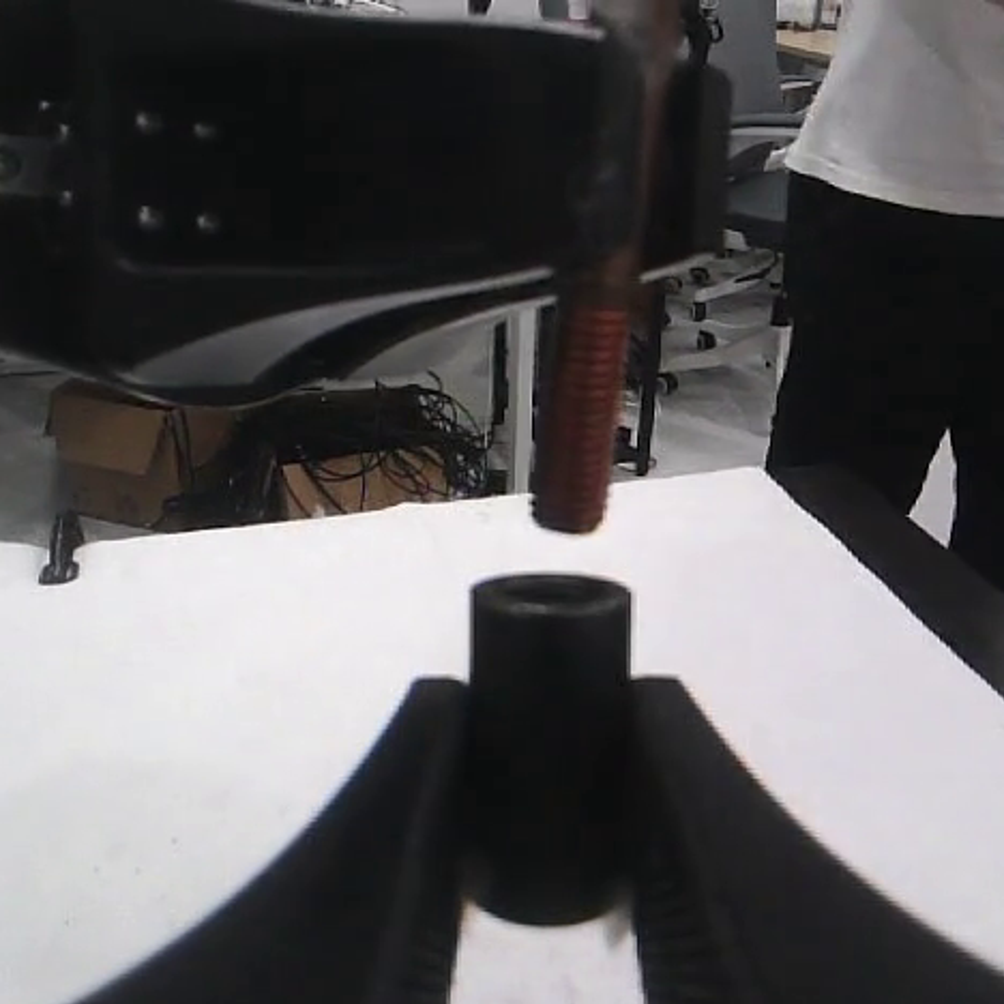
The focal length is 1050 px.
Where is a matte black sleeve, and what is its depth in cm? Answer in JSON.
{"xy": [550, 646], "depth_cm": 10.6}
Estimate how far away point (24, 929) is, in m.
0.449
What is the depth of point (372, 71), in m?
0.118
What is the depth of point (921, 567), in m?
0.728
